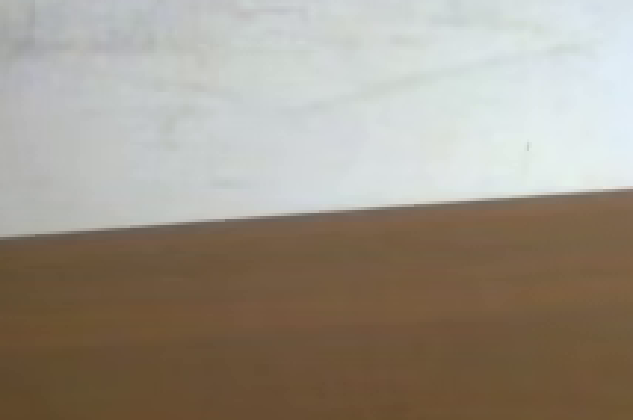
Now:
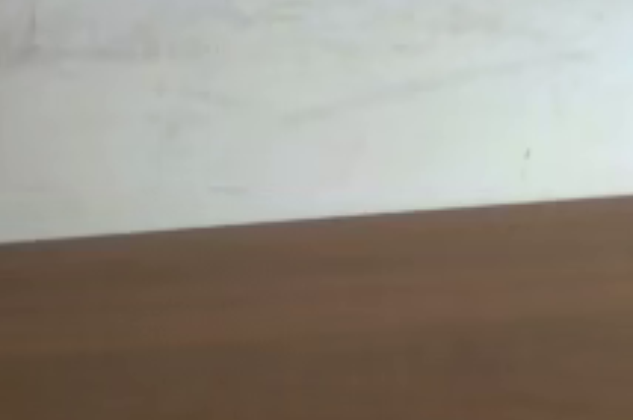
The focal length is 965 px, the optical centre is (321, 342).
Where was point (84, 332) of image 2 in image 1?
[82, 327]
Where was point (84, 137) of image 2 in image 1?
[82, 131]
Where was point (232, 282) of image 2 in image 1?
[231, 276]
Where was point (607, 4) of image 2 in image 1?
out of view
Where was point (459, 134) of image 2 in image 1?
[459, 128]
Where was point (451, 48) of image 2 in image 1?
[450, 42]
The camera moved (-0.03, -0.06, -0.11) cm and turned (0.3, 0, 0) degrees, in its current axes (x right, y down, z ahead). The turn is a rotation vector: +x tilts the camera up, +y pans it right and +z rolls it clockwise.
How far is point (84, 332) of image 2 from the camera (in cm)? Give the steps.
Same point in image 1: (82, 327)
Lens distortion: small
Without the rotation = (82, 327) rotated by (-0.3, 0, 0) degrees = (82, 332)
Parallax in x = 82 - 84 = -2 px, too small to triangulate
Depth ≈ 51.2 cm
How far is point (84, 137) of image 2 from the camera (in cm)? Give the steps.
Same point in image 1: (82, 131)
Lens distortion: small
Without the rotation = (82, 131) rotated by (-0.3, 0, 0) degrees = (82, 136)
Parallax in x = 82 - 84 = -2 px, too small to triangulate
Depth ≈ 59.1 cm
